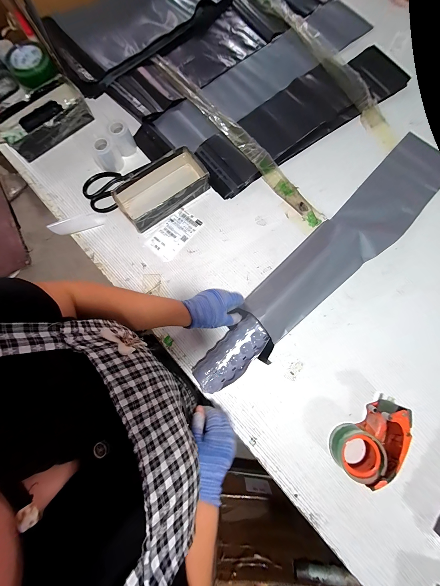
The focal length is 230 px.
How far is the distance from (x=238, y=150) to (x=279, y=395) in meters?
0.598

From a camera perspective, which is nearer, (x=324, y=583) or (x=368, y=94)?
(x=324, y=583)

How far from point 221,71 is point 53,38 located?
47.2cm

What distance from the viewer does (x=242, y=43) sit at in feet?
2.262

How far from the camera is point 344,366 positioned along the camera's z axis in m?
0.490

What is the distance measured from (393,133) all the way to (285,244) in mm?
440

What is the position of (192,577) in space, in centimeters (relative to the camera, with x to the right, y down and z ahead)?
(-3.5, 36.6, 29.8)

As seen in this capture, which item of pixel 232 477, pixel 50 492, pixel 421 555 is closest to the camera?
pixel 50 492

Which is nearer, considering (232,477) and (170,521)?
(170,521)

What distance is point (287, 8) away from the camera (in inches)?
27.78

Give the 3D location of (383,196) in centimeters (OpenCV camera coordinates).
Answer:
(40.5, -24.0, 57.6)

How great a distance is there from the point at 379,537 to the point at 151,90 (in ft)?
3.728

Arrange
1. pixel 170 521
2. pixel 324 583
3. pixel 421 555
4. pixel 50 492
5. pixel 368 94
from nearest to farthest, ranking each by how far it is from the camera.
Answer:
pixel 50 492 < pixel 170 521 < pixel 421 555 < pixel 324 583 < pixel 368 94

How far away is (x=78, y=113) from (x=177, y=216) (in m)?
0.372

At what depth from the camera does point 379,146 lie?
1.993 ft

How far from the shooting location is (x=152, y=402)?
0.262 metres

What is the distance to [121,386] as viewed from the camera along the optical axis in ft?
0.786

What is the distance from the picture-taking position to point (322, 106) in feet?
2.010

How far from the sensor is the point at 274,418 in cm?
47.9

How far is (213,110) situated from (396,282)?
63.7 centimetres

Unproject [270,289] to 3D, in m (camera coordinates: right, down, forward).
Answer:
(0.104, -0.008, 0.477)

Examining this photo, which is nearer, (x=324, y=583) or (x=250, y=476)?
(x=324, y=583)

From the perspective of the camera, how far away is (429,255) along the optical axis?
1.761ft
